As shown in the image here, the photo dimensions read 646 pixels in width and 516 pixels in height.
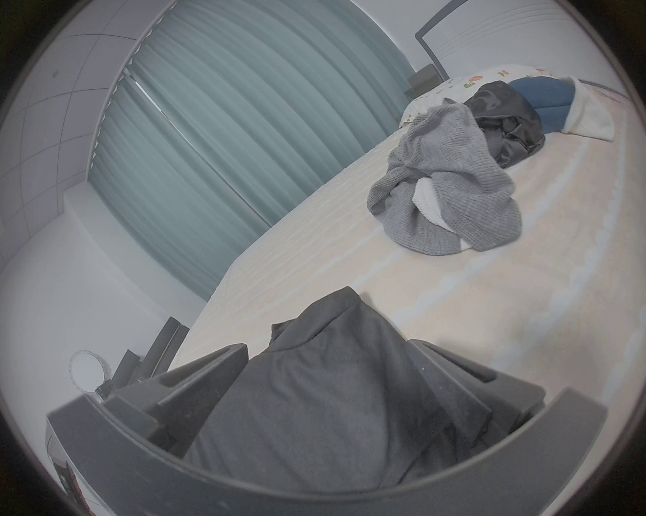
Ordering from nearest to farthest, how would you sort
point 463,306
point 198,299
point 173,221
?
point 463,306, point 173,221, point 198,299

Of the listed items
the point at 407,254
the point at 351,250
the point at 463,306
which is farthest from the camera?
the point at 351,250

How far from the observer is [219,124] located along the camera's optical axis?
1017 millimetres

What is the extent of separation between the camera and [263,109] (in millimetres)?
991

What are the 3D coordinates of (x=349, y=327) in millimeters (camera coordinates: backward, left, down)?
(-154, -25, 65)

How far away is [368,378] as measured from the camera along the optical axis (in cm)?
10.9

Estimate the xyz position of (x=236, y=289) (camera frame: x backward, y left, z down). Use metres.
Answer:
(-0.645, 0.343, 0.125)

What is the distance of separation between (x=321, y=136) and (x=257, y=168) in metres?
0.55

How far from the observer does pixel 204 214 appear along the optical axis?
1.45 metres

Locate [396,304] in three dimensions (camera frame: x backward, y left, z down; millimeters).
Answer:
(-163, -74, 46)

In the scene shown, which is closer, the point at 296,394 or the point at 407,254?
the point at 296,394

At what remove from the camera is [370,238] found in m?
0.27

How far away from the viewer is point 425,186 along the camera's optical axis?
18.5cm

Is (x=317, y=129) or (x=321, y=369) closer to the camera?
(x=321, y=369)

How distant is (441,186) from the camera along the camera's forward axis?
5.85 inches

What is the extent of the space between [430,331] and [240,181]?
5.124ft

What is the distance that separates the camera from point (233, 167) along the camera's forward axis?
1.22m

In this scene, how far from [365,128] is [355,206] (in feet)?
3.62

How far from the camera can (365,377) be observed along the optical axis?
0.11m

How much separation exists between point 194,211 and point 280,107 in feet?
4.00

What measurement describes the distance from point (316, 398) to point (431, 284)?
0.477 ft

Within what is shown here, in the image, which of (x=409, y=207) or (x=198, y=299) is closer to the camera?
(x=409, y=207)

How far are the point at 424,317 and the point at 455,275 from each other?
0.05m
